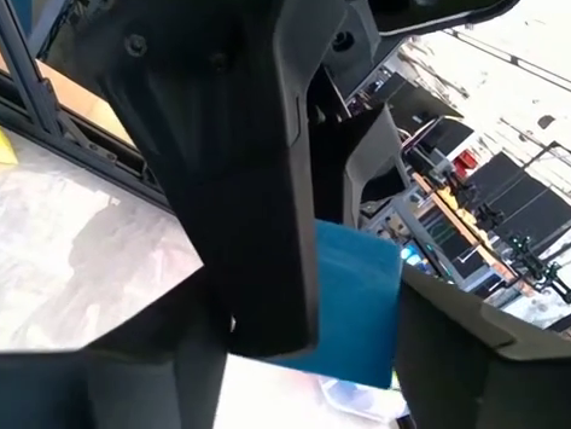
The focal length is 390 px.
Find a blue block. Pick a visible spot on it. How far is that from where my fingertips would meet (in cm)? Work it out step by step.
Where the fingertips would meet: pixel (297, 278), depth ≈ 10.9 cm
Blue block: pixel (360, 259), depth ≈ 8.3 cm
Ahead = object depth - fingertip depth = 8.3 - 10.9 = -2.6 cm
Right of the fingertips ≈ 1.1 cm
Down from the fingertips ≈ -0.8 cm
Total distance = √(ahead² + right² + down²) = √((-2.6)² + 1.1² + (-0.8)²) = 2.9 cm
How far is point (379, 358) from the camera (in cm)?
7.9
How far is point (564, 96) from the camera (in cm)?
369.5
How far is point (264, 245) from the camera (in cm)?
7.3
